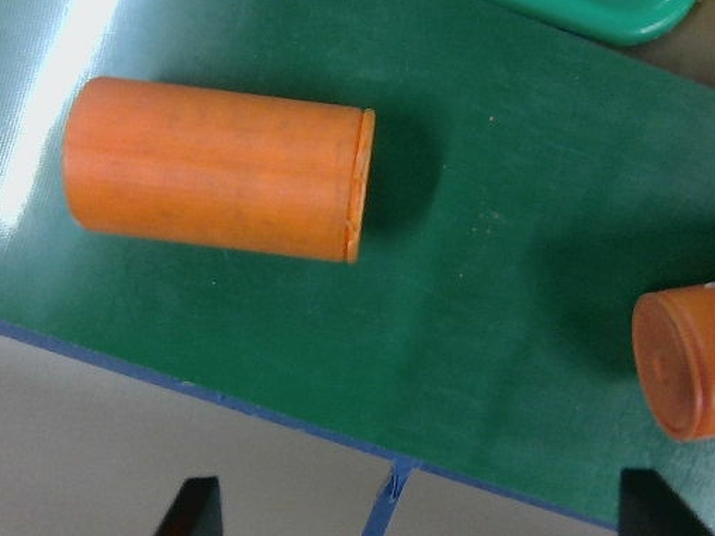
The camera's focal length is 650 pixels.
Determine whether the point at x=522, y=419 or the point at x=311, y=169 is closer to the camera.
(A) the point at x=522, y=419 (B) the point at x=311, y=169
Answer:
(B)
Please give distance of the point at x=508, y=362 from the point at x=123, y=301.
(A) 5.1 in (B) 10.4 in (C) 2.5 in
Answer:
(A)
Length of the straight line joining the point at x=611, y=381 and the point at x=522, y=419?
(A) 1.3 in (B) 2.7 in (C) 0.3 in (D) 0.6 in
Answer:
(A)
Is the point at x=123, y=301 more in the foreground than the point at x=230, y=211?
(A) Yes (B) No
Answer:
(B)
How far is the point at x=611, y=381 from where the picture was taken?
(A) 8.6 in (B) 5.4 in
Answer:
(A)
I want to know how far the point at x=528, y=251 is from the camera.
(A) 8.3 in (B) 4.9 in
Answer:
(A)
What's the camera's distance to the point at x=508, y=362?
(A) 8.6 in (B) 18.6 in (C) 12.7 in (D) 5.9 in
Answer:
(A)
